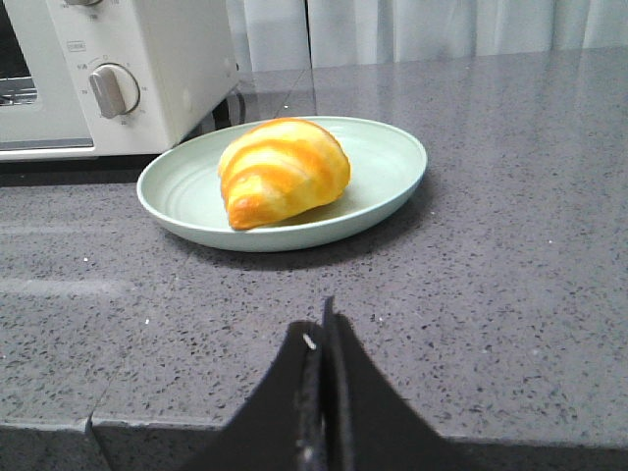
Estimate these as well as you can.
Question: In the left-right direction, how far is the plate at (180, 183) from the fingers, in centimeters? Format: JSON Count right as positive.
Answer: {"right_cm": -10.2}

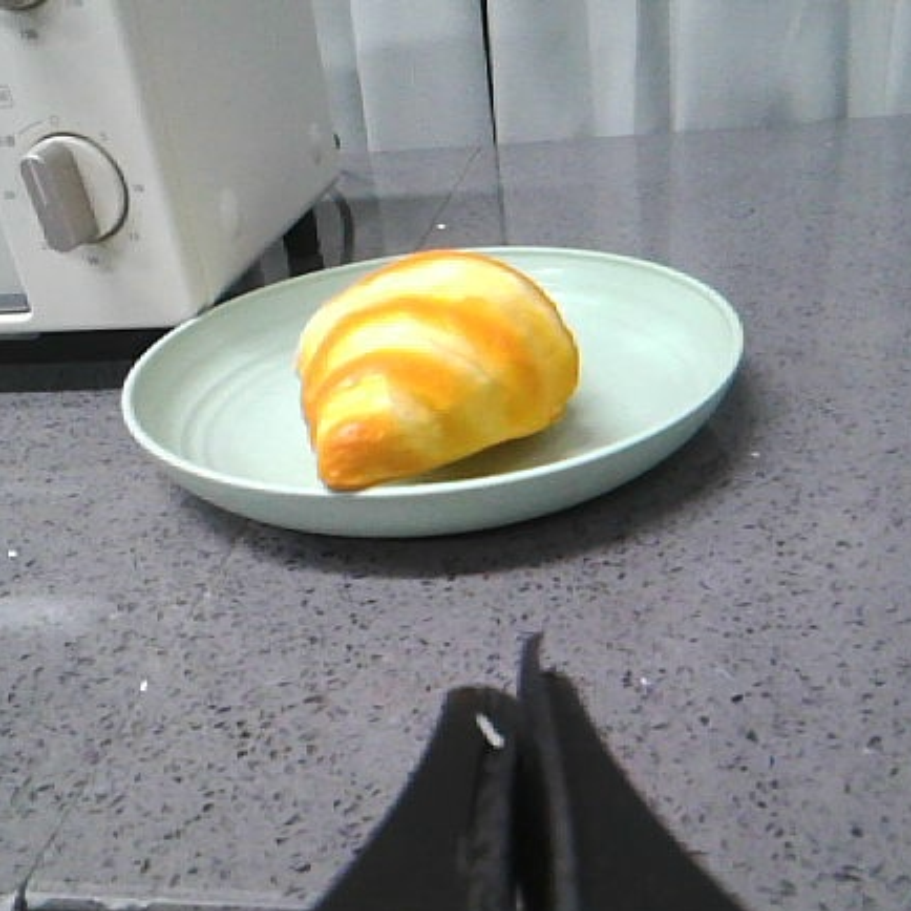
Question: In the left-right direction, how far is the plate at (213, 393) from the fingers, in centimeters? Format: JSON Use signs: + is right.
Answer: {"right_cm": -10.2}

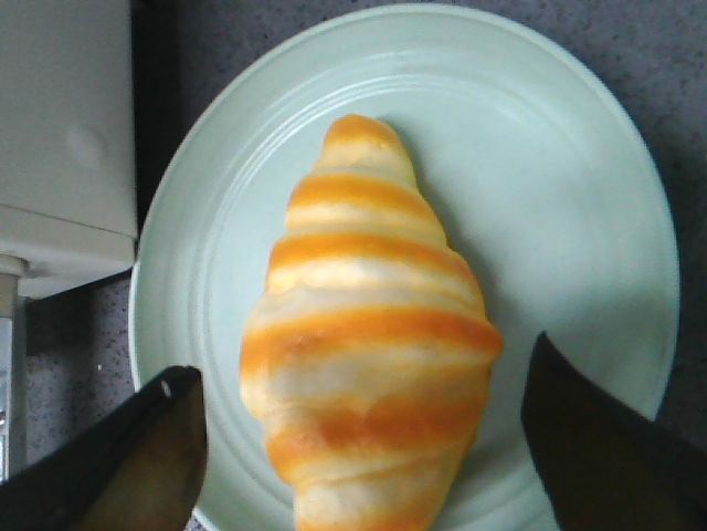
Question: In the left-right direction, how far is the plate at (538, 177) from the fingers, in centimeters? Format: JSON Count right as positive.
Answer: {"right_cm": 6.0}

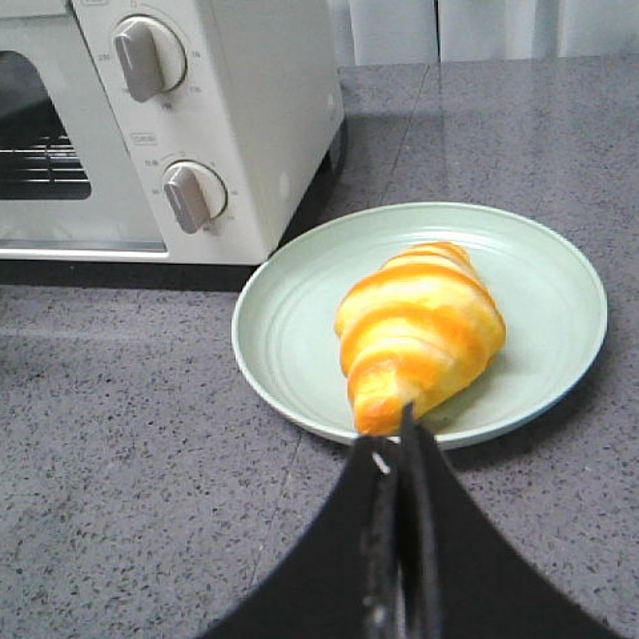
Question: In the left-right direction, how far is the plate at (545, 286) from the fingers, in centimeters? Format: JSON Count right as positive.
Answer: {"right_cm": 8.7}

